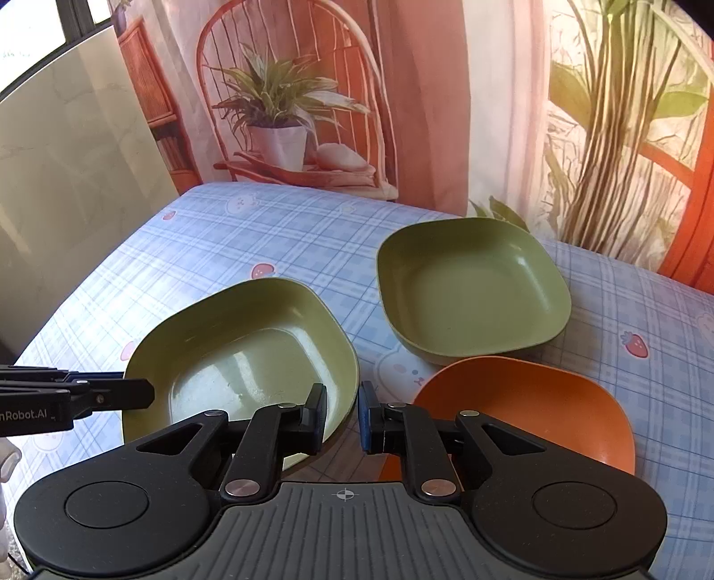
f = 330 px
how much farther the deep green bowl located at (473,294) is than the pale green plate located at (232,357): 0.04 metres
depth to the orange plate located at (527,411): 0.18 metres
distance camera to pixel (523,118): 0.29 metres
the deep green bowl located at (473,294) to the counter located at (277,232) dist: 0.23 metres
